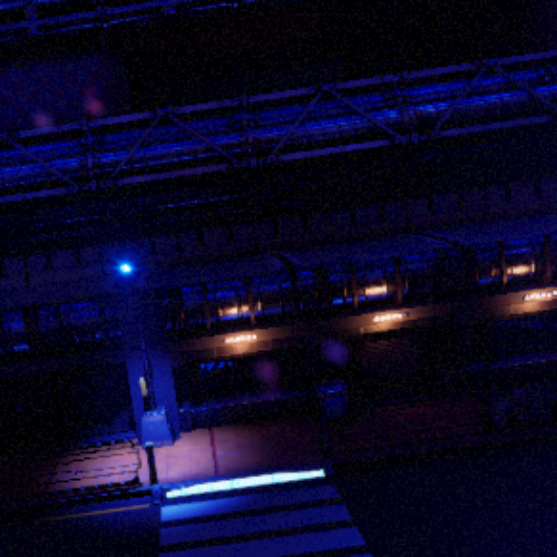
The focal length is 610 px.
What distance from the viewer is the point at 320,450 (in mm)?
18789

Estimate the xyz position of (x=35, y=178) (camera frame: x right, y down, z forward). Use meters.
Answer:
(-7.57, -3.10, 17.82)

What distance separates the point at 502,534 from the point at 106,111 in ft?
59.6

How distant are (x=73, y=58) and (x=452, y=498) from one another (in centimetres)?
1891

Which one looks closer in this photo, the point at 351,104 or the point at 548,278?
the point at 351,104

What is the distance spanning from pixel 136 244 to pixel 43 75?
26.7ft

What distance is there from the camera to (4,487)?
17902mm

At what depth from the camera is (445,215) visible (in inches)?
847

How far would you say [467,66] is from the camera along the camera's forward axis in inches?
773

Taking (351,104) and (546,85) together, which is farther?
(546,85)

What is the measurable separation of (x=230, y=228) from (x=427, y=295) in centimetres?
767

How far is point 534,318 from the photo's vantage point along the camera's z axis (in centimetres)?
2336

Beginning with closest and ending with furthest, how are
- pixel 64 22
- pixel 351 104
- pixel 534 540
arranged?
pixel 534 540, pixel 351 104, pixel 64 22

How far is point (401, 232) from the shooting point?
69.6ft

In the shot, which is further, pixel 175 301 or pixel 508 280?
pixel 508 280

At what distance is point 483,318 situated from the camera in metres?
22.3

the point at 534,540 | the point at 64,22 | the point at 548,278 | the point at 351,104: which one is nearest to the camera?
the point at 534,540

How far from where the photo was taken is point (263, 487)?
17.3 meters

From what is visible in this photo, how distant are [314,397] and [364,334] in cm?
275

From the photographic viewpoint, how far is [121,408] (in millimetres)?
21127

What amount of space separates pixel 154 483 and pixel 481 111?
48.5 feet

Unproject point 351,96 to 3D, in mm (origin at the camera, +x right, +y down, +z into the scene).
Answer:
(2263, -6067, 20456)

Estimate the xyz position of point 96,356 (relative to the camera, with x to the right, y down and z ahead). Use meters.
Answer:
(-6.17, 2.59, 20.12)
